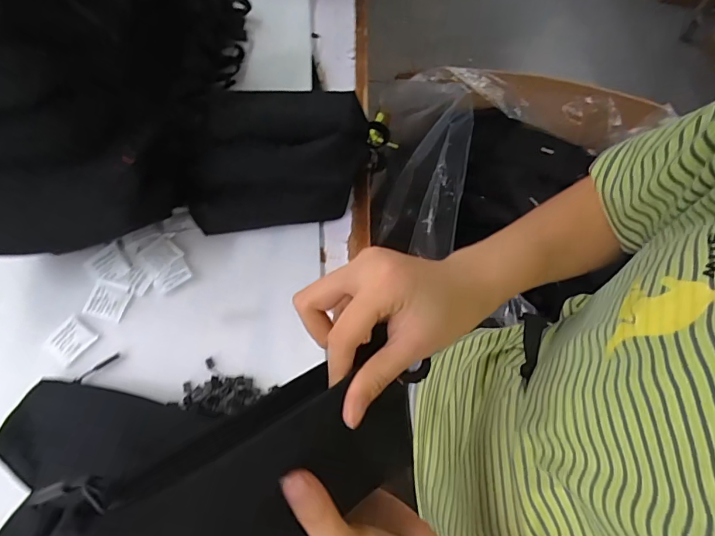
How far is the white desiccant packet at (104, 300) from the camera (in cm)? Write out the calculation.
Endpoints: (117, 282), (99, 319)
Real size ≈ 4.1 cm
Size in the image = √((117 - 99)² + (319 - 282)²) = 41 px
Focal length ≈ 440 px
Depth = focal length × real size / size in the image = 440 × 4.1 / 41 = 44.0 cm
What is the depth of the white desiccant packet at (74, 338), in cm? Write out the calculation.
Endpoints: (53, 357), (86, 325)
Real size ≈ 4.5 cm
Size in the image = √((86 - 53)² + (357 - 325)²) = 46 px
Depth = focal length × real size / size in the image = 440 × 4.5 / 46 = 43.0 cm
